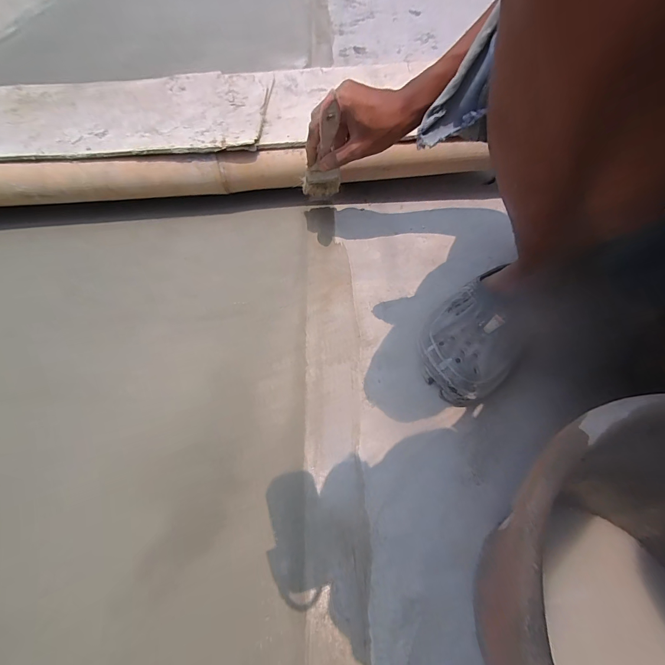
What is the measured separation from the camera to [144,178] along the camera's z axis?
1.704ft

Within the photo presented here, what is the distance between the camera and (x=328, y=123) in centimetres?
39.2

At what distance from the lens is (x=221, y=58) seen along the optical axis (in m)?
0.959

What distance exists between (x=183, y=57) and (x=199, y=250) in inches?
29.63

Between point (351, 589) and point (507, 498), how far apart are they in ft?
0.578

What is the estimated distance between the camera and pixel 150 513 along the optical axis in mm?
340

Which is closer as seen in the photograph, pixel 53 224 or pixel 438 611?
pixel 438 611

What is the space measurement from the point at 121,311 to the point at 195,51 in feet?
2.918

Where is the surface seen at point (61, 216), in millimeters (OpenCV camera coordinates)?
(-462, -198, 565)

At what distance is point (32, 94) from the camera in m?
0.589

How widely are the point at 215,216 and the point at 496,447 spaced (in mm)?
546

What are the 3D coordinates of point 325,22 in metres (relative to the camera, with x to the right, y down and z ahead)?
(-0.023, -0.974, 1.043)

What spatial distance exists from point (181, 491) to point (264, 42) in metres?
1.242

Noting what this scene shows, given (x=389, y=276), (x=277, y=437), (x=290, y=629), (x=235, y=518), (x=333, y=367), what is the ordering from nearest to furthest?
(x=290, y=629) → (x=235, y=518) → (x=277, y=437) → (x=333, y=367) → (x=389, y=276)

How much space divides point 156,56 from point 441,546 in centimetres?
124.6

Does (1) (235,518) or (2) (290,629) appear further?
(1) (235,518)

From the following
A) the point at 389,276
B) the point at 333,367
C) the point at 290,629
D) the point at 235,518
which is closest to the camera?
the point at 290,629

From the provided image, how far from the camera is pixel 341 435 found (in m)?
0.371

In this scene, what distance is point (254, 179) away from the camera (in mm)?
541

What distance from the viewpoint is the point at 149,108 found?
55.0 cm

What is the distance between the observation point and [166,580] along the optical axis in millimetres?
302

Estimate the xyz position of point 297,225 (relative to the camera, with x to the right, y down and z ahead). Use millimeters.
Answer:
(-58, -179, 553)
